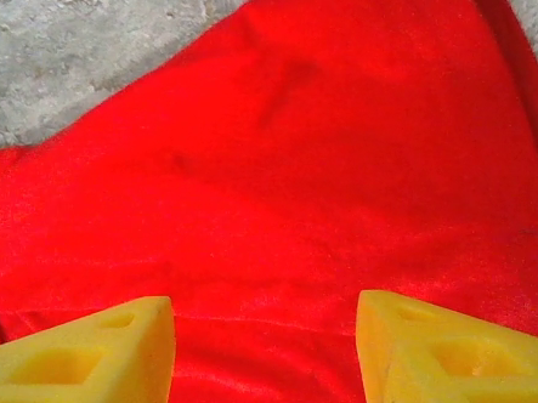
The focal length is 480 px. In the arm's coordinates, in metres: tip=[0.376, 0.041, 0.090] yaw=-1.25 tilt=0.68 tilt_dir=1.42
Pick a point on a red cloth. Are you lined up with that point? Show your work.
Red cloth: at (362, 132)
Where the gripper would land if lowered straight down: (393, 218)
Offset right in the picture ~ -0.011 m
Offset up in the picture ~ 0.027 m
Picture right, in the arm's axes = (cos(yaw), sin(yaw)) = (cos(-1.25), sin(-1.25)) = (0.315, -0.949)
Picture up, in the arm's axes = (-sin(yaw), cos(yaw)) = (0.949, 0.315)
Move = offset right * picture right + offset up * picture up = -0.011 * (0.315, -0.949) + 0.027 * (0.949, 0.315) = (0.022, 0.019) m
Target = tip + move = (0.376, 0.041) + (0.022, 0.019) = (0.398, 0.060) m
Distance to move = sqrt(0.022**2 + 0.019**2) = 0.029 m
Lined up (within 0.02 m)? 0.029 >= 0.02, so no
